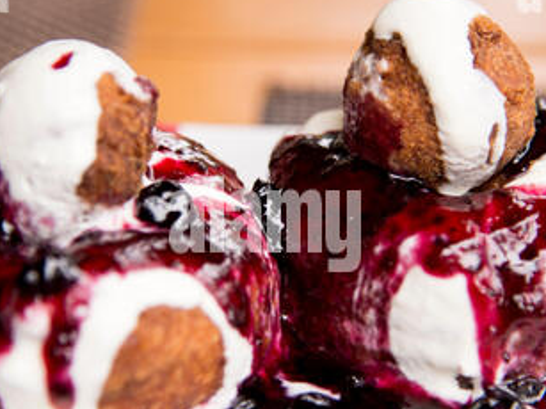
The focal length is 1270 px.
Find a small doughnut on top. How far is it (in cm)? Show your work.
Position in the image: (438, 93)
Edges: (383, 9), (493, 173)
Apparent size = sqrt((493 - 383)^2 + (173 - 9)^2) = 197 px
Physical size ≈ 3.6 cm
Distance from the camera = focal length * physical size / apparent size = 1270 * 3.6 / 197 = 23.2 cm
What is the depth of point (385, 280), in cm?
23.6
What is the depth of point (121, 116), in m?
0.216
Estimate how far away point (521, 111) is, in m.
0.235
